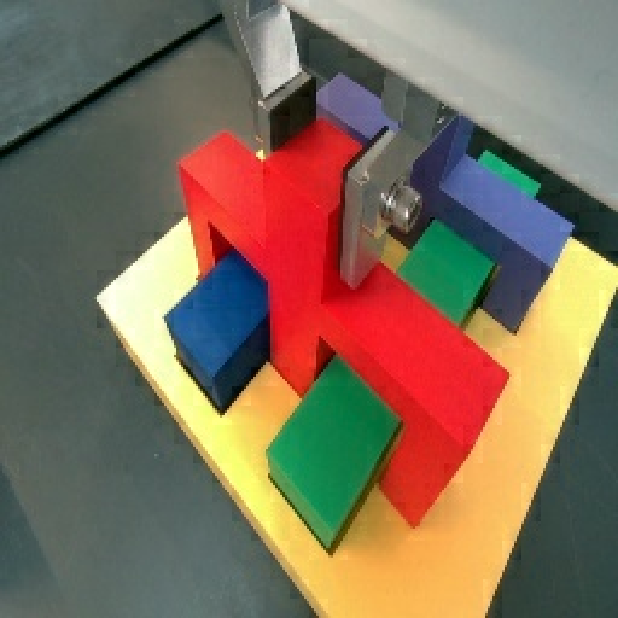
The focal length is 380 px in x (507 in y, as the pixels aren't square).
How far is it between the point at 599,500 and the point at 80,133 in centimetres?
48.0

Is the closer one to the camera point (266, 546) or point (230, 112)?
point (266, 546)

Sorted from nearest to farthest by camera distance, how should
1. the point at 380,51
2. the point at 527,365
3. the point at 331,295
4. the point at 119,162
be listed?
the point at 380,51, the point at 331,295, the point at 527,365, the point at 119,162

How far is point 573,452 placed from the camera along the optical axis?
0.238 metres

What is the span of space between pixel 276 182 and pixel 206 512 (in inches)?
6.32

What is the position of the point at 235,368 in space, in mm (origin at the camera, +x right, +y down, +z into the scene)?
(-32, 22, 183)

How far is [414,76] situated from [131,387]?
0.241 m

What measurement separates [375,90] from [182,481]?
32.2cm

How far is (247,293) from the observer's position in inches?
7.51

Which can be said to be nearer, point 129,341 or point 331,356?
point 331,356

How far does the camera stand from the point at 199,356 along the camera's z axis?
17.5 cm

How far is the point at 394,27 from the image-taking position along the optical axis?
7.3cm

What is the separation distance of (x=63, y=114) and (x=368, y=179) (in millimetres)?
402

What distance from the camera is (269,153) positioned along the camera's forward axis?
0.137m

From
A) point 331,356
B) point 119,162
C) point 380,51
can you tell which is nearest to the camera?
point 380,51

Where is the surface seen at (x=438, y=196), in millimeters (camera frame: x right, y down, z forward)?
(75, -46, 207)

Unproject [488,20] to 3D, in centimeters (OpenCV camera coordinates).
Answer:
(3.0, -3.5, 6.1)

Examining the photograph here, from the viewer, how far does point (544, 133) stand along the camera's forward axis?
0.062 metres

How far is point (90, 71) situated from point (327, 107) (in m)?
0.299

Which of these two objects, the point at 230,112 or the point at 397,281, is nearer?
the point at 397,281

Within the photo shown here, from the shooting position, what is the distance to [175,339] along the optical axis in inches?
7.35

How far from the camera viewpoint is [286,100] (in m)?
0.129

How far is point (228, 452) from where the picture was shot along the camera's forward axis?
0.184m
